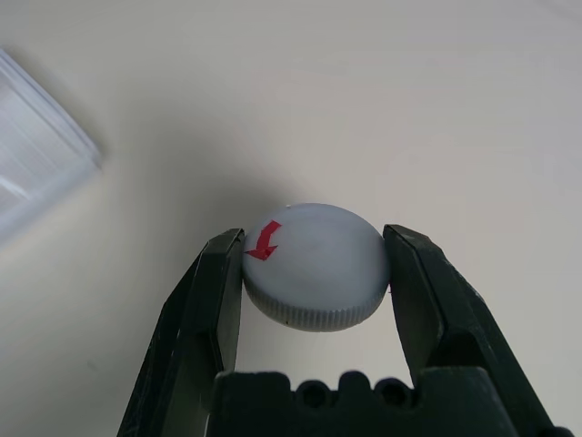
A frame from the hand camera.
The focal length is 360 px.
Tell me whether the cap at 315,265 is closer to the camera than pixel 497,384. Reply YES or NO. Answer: NO.
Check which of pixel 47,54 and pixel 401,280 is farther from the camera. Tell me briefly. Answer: Pixel 47,54 is farther.
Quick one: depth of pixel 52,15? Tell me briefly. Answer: Pixel 52,15 sits about 278 mm away.
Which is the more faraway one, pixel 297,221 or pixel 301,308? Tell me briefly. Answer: pixel 297,221
